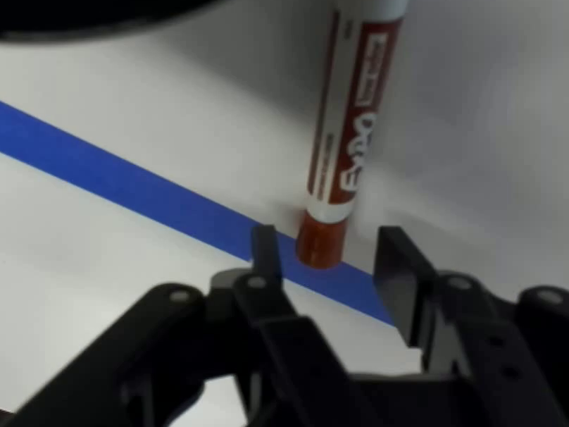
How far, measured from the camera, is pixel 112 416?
84mm

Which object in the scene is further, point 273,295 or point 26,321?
point 26,321

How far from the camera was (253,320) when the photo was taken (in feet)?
0.346

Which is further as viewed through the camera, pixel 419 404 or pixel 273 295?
pixel 273 295

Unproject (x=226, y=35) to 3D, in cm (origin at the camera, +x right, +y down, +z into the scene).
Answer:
(-1.7, -5.3, 15.1)

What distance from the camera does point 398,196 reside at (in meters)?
0.196

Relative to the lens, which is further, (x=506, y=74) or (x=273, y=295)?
(x=506, y=74)

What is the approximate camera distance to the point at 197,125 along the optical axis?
17.4 centimetres

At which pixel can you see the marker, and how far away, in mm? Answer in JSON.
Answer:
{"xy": [356, 113], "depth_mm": 146}

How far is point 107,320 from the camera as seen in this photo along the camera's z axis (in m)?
0.256

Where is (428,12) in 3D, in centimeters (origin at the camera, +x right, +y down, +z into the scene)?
(4.0, -5.6, 14.8)

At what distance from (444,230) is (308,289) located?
0.209 feet

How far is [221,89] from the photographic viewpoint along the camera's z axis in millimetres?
164

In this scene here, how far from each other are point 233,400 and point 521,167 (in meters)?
0.208

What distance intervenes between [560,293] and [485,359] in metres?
0.043

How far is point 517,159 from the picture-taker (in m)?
0.185

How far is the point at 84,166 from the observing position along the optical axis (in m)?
0.185

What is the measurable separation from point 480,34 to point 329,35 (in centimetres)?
4.5
